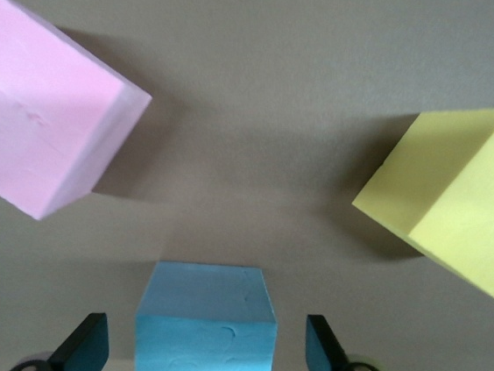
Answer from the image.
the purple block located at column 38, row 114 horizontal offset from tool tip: 5.8 cm to the left
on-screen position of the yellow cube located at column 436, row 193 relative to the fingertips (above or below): above
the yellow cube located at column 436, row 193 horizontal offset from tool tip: 9.5 cm to the right
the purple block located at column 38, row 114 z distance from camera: 12.2 cm
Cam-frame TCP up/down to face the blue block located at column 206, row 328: up
